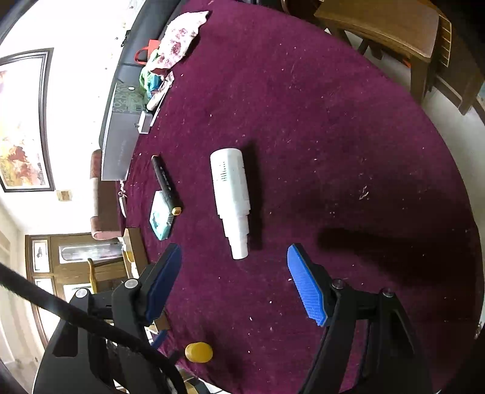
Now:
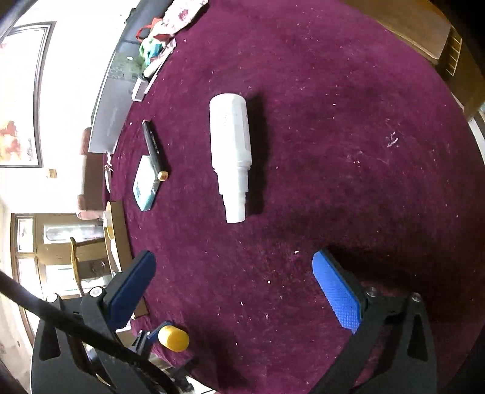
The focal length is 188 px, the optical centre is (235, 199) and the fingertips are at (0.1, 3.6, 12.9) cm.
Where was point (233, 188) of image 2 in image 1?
[235, 233]
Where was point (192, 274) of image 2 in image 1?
[210, 296]
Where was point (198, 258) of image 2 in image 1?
[214, 282]
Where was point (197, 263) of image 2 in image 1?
[214, 286]
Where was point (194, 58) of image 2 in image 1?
[192, 96]
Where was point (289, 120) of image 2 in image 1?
[278, 171]
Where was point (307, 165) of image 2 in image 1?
[295, 212]
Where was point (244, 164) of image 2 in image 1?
[243, 213]
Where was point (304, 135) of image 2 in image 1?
[291, 185]
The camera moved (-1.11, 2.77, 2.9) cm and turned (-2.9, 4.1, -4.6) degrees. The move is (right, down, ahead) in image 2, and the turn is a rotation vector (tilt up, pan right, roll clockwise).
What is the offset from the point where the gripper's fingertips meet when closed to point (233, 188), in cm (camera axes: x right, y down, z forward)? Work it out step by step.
In image 1: (235, 233)
Lens distortion: small
Without the rotation = (235, 233) rotated by (2.9, -4.1, 4.6) degrees = (219, 223)
Parallax in y = 223 - 188 = 35 px
Pixels from centre = 223 - 199 = 24 px
Depth = (focal length * move down - pixels from centre * move ahead) / parallax = (188 * 2.77 - 24 * 2.9) / 35 = (520.76 - 69.6) / 35 = 451.16 / 35 = 12.9 cm
Right of the camera = (x - centre x) * depth / focal length = (233 - 235) * 12.9 / 188 = -0.1 cm
Down from the camera = (y - centre y) * depth / focal length = (188 - 199) * 12.9 / 188 = -0.8 cm
Offset = (right, down, depth) - fingertips = (-0.1, -0.8, 12.9) - (0.1, 3.6, 12.9) = (-0.2, -4.4, 0.0) cm
Would the fingertips close on that exact spot? no
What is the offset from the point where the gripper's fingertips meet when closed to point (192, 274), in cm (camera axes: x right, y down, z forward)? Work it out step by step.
In image 1: (210, 296)
Lens distortion: too large to triangulate
Depth ≈ 20.7 cm
Right of the camera ≈ -5.1 cm
Down from the camera ≈ 8.9 cm
Offset = (right, down, depth) - fingertips = (-5.1, 8.9, 20.7) - (0.1, 3.6, 12.9) = (-5.2, 5.3, 7.8) cm
Would the fingertips close on that exact spot? no
